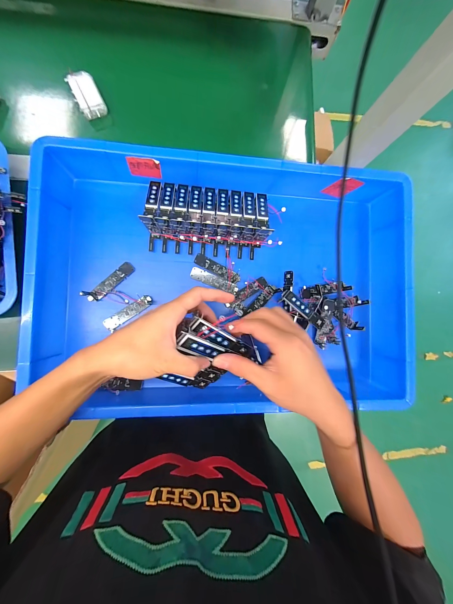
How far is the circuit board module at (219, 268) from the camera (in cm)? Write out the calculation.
Opposite edges: (195, 257), (239, 280)
Physical size: about 8.3 cm
Size in the image = sqrt((239 - 195)^2 + (280 - 257)^2) = 50 px
Focal length: about 230 px
Depth = focal length * physical size / size in the image = 230 * 8.3 / 50 = 38.2 cm
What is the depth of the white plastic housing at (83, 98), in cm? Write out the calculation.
Opposite edges: (74, 72), (99, 118)
Physical size: about 8.5 cm
Size in the image = sqrt((99 - 74)^2 + (118 - 72)^2) = 52 px
Depth = focal length * physical size / size in the image = 230 * 8.5 / 52 = 37.6 cm
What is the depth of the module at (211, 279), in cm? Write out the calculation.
Opposite edges: (190, 270), (237, 291)
Physical size: about 8.3 cm
Size in the image = sqrt((237 - 190)^2 + (291 - 270)^2) = 51 px
Depth = focal length * physical size / size in the image = 230 * 8.3 / 51 = 37.4 cm
